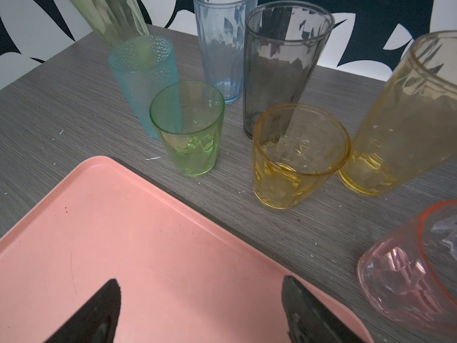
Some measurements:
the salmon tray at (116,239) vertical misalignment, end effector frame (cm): down by 8.4
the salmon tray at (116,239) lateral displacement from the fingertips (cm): left by 10.0
